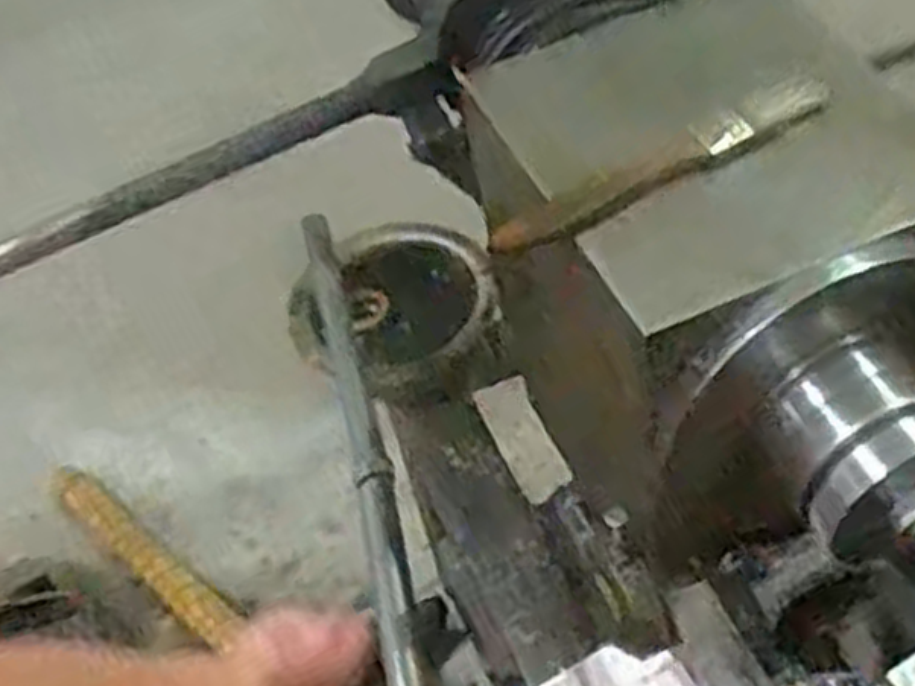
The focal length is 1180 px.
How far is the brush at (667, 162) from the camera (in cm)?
46.4
